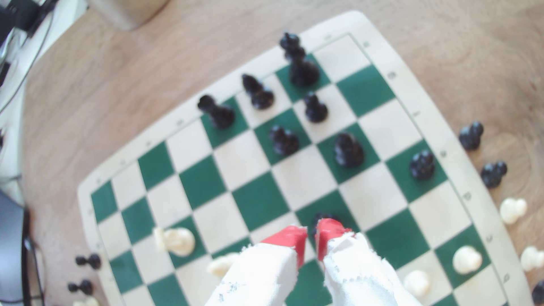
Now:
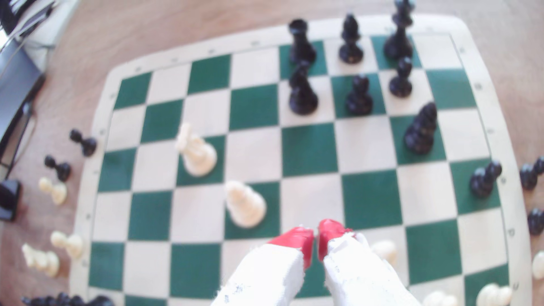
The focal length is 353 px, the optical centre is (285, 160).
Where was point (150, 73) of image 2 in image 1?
[110, 181]
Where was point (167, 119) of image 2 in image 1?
[141, 217]
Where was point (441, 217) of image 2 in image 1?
[394, 211]
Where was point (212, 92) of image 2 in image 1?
[165, 181]
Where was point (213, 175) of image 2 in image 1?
[197, 250]
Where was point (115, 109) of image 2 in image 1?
[98, 222]
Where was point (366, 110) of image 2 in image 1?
[293, 147]
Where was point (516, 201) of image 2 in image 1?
[463, 165]
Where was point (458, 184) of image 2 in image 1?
[398, 178]
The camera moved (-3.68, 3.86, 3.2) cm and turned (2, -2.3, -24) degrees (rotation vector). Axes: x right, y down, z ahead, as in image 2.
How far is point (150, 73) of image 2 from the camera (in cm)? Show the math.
In image 1: (110, 181)
Lens distortion: too large to triangulate
Depth by eye: about 28.2 cm
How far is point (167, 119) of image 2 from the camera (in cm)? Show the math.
In image 1: (141, 217)
Lens distortion: too large to triangulate
Depth by eye: about 25.6 cm
